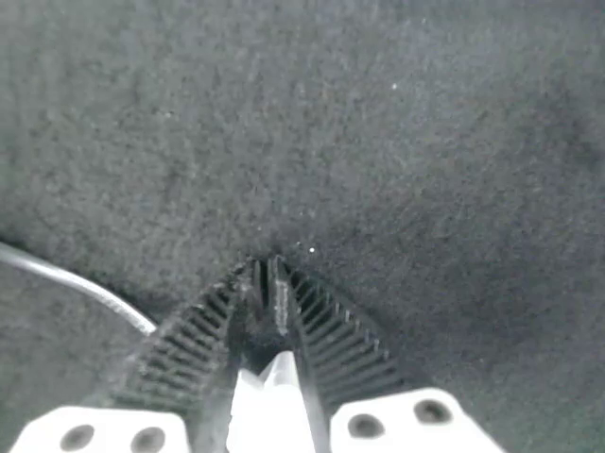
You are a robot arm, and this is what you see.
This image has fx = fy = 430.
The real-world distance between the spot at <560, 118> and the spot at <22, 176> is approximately 0.143 metres.
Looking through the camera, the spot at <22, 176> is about 0.118 metres away.
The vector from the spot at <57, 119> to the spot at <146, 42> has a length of 0.032 metres.
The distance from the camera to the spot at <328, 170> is 0.117 metres.
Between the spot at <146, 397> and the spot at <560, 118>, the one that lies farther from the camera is the spot at <560, 118>.
